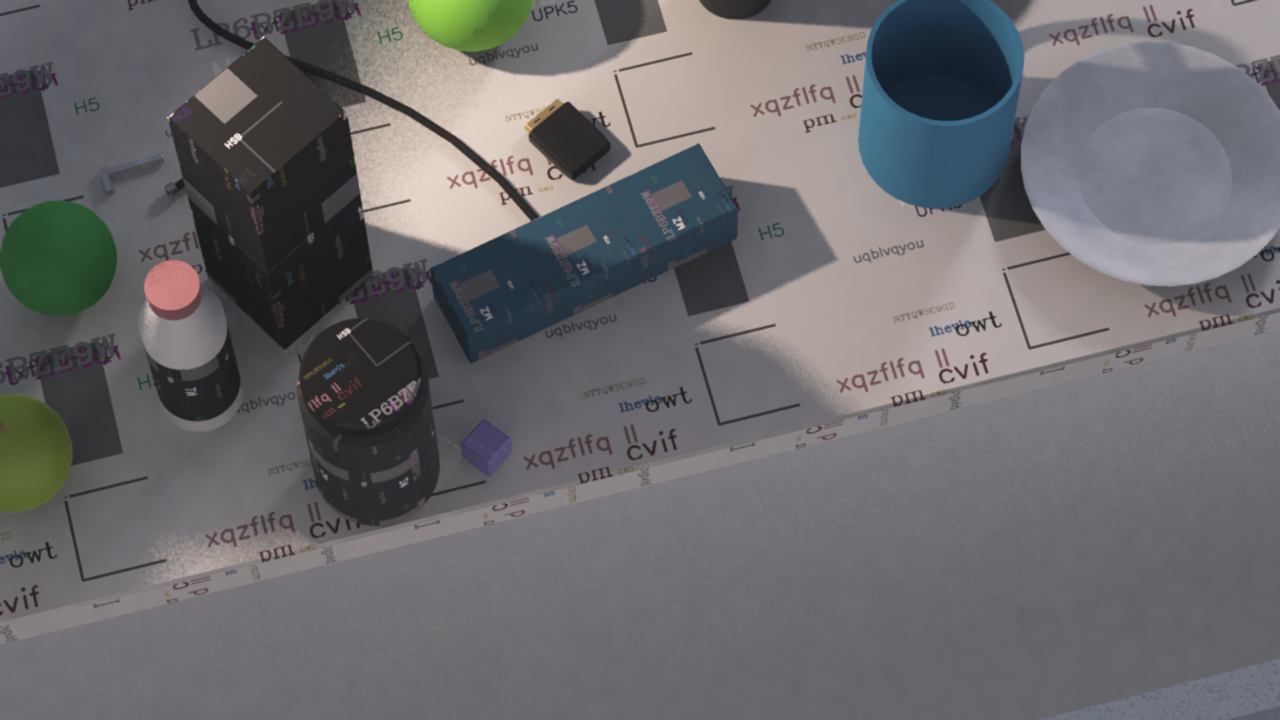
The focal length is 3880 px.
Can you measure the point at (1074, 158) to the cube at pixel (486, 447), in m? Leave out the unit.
0.39
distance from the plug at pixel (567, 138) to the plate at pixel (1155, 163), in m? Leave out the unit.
0.35
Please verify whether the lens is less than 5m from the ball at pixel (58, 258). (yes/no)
yes
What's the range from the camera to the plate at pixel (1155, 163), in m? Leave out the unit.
2.28
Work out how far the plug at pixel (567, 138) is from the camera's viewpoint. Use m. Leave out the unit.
2.28
